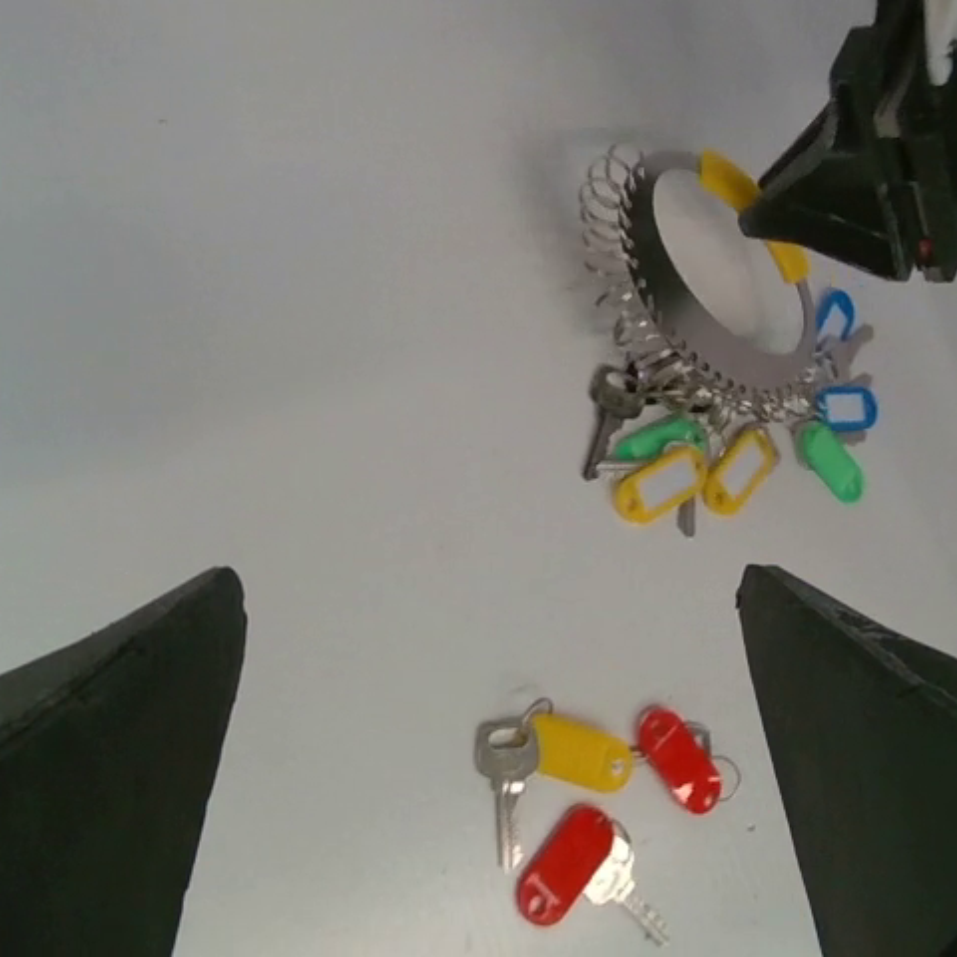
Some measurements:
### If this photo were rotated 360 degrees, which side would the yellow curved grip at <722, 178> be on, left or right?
Right

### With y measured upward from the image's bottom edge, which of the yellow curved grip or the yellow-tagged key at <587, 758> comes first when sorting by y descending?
The yellow curved grip

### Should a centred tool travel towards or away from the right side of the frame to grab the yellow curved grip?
Towards

